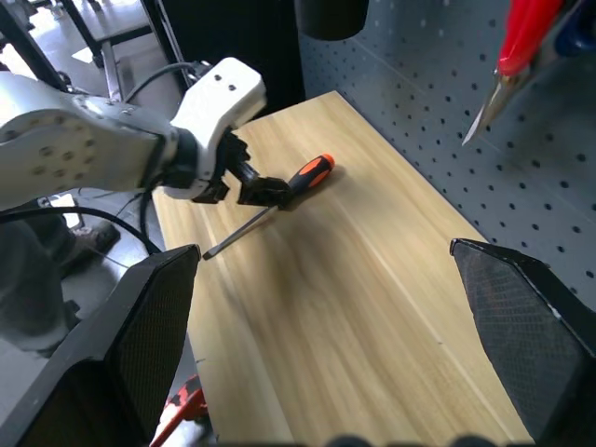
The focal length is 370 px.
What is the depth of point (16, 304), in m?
0.784
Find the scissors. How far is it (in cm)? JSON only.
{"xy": [549, 32], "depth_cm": 17.9}
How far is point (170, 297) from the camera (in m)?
0.084
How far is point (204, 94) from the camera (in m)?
0.290
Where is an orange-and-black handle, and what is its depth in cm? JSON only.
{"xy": [318, 169], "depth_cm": 41.0}
